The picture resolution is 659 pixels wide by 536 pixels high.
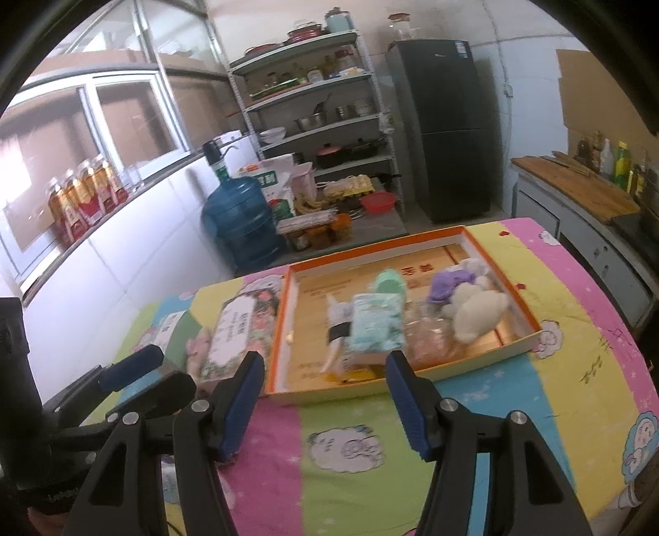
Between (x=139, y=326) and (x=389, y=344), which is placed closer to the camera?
(x=389, y=344)

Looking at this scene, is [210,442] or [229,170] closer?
[210,442]

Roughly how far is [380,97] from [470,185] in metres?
0.965

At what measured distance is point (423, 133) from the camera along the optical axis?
56.37 inches

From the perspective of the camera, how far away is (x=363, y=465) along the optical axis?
0.624ft

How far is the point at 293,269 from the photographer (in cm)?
41.5

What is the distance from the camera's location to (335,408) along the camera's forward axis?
9.61 inches

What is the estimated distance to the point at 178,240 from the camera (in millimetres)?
801

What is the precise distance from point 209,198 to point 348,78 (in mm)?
1362

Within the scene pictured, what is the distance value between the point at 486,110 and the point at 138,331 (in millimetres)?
2317

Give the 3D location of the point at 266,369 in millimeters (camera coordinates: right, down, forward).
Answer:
(-66, 88, 261)

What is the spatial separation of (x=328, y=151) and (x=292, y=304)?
1.796 m

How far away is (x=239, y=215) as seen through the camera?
984 millimetres

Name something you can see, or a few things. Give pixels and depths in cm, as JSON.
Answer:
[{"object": "shelf rack", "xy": [316, 107], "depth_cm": 173.1}, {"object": "purple plush", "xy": [445, 285], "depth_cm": 25.1}, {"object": "cream plush", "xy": [478, 316], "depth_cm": 20.2}, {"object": "dark fridge", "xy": [441, 128], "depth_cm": 139.2}, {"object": "orange-rimmed shallow box", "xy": [283, 326], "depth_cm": 33.0}, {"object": "long floral tissue pack", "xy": [234, 330], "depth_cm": 29.1}]

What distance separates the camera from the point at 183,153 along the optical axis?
988 mm

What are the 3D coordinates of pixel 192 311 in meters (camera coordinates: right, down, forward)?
(-0.273, 0.048, 0.466)

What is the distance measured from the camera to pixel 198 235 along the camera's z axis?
92.7 centimetres

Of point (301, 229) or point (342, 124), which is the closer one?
point (301, 229)
